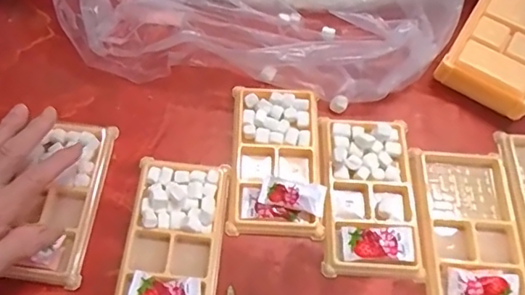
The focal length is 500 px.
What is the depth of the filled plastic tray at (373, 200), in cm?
42.1
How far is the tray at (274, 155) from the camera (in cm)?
43.4
